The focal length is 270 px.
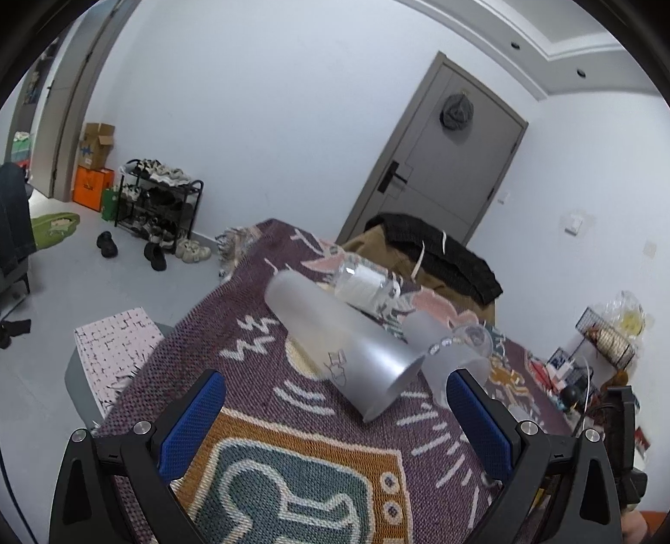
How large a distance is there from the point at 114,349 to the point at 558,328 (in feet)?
5.034

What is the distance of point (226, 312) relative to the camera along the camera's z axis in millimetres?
236

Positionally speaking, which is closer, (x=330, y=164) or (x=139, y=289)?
(x=139, y=289)

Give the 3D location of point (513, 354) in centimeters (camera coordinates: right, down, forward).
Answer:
(49.4, 21.6, 58.2)

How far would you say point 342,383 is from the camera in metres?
0.215

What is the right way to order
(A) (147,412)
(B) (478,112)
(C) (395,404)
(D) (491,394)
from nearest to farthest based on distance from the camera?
1. (A) (147,412)
2. (C) (395,404)
3. (D) (491,394)
4. (B) (478,112)

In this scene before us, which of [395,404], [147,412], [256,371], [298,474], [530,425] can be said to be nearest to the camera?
[530,425]

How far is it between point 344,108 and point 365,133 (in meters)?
0.216

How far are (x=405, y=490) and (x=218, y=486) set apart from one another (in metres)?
0.151

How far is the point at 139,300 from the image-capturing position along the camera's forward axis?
1093 millimetres

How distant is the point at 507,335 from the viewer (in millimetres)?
1128

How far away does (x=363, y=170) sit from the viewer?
1614 millimetres

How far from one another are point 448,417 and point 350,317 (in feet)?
0.617

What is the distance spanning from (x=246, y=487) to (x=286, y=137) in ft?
5.680

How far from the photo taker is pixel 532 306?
1036 mm

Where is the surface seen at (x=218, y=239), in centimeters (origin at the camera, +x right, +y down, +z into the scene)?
(-21.9, -6.5, 46.7)

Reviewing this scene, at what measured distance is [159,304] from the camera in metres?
1.154

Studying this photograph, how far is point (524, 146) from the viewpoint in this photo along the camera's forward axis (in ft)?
4.661

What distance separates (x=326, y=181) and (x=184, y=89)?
1.271m

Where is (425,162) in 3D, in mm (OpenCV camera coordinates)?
(595, -734, 1581)

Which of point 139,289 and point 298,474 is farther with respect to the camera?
point 139,289

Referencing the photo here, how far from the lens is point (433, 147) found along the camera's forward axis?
60.57 inches

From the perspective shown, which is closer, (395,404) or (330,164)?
(395,404)
